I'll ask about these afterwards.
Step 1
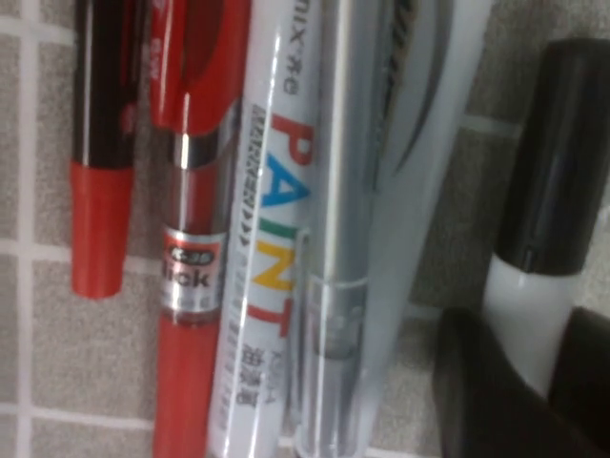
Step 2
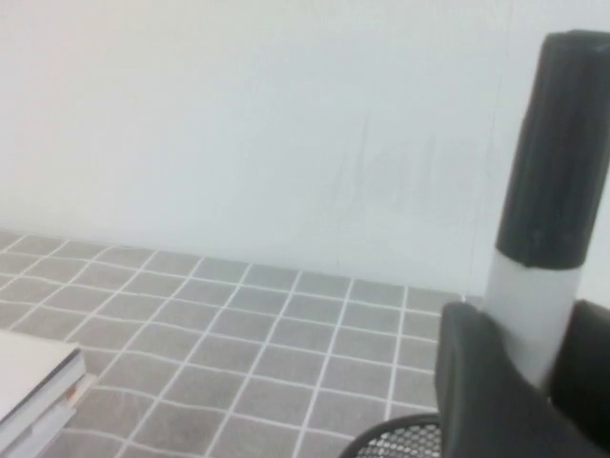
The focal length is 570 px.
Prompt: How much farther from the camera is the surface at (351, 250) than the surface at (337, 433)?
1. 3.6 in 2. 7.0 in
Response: 2

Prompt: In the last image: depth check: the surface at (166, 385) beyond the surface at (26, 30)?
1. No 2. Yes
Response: 1

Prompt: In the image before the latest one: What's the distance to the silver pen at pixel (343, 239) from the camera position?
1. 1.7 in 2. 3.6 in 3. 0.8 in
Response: 2

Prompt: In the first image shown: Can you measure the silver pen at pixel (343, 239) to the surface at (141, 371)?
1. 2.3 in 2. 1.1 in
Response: 1

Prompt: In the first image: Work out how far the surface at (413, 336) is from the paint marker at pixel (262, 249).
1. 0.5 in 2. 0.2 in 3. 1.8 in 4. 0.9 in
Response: 3

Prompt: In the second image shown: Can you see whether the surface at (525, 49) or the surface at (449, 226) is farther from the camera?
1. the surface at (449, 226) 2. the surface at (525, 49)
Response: 1

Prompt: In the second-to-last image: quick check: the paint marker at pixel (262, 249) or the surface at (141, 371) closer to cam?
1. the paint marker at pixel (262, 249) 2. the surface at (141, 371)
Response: 1

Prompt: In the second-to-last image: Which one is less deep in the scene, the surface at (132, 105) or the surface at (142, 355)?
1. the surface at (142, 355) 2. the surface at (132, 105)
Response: 2

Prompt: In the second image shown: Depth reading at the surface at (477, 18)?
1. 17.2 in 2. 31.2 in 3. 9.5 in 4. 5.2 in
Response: 1

